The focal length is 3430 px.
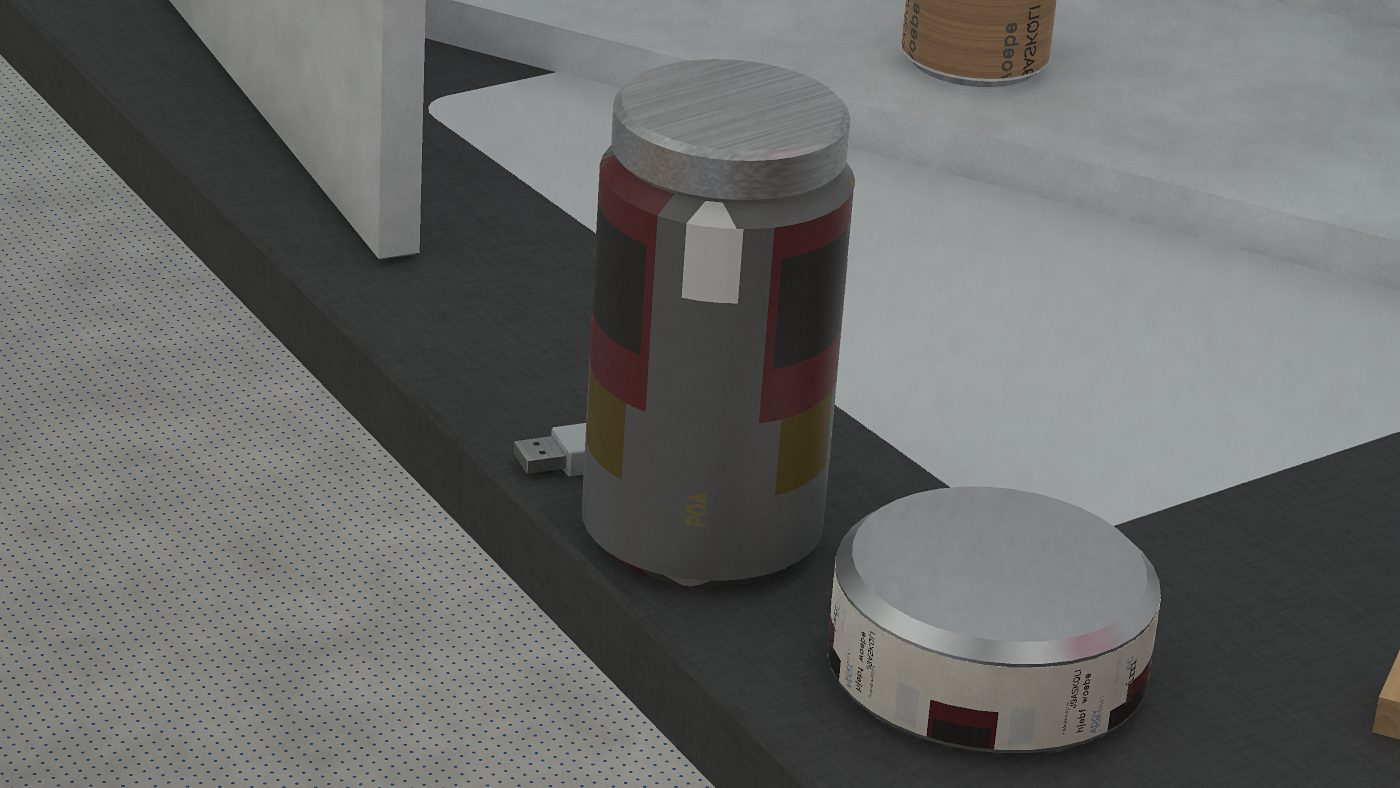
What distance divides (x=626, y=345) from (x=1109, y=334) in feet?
0.763

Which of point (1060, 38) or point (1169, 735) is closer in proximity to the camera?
point (1169, 735)

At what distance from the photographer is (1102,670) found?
867 millimetres

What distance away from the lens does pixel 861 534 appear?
90.0 centimetres

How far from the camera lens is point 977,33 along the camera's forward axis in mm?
1194

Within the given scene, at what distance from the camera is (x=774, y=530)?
0.929 metres

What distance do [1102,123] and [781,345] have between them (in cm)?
32.1

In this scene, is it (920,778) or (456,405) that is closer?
(920,778)

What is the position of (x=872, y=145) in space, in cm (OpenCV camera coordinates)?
(6.0, -8.7, 119.3)

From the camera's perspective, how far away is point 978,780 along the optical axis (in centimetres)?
86.5

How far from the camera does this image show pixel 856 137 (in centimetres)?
119.5

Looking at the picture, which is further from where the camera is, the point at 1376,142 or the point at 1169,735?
the point at 1376,142

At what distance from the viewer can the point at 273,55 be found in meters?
1.163

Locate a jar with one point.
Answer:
[716,321]

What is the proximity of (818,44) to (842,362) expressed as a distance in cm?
21.0

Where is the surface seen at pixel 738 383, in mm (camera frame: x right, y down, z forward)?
(10, -3, 901)

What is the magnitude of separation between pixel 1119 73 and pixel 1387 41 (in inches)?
4.48

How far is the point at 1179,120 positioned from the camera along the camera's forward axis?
1.193m
